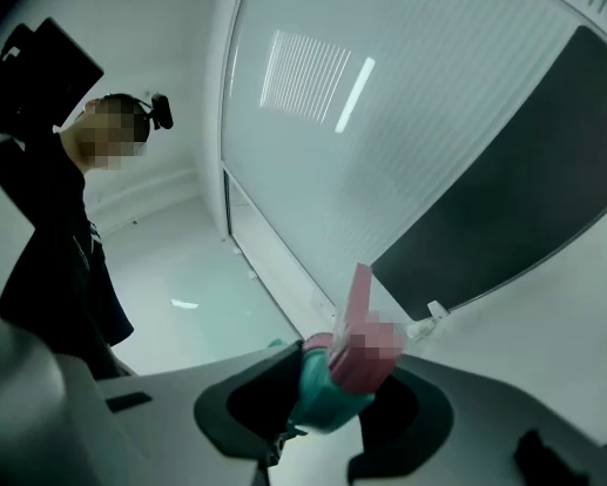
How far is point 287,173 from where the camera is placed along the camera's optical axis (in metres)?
0.768

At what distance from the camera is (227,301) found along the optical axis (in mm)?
1694

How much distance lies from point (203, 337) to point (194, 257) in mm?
891

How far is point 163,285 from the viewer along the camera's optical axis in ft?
5.450

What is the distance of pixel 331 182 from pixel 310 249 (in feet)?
1.120

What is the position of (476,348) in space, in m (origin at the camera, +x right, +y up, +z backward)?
(0.298, -0.178, -0.191)

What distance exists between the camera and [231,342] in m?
1.492

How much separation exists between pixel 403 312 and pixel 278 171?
2.562 feet

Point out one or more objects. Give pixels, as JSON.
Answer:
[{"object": "person", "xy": [62, 252]}]

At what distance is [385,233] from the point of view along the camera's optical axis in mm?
495

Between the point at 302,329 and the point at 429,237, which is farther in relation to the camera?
the point at 302,329

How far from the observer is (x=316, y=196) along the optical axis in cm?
67.4

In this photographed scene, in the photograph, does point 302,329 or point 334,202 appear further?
point 302,329

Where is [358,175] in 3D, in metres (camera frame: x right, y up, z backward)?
(0.163, 0.206, -0.504)

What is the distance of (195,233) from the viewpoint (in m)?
2.062

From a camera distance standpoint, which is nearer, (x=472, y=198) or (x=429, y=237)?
(x=472, y=198)

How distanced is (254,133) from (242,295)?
4.813ft

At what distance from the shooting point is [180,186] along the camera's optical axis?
7.128ft
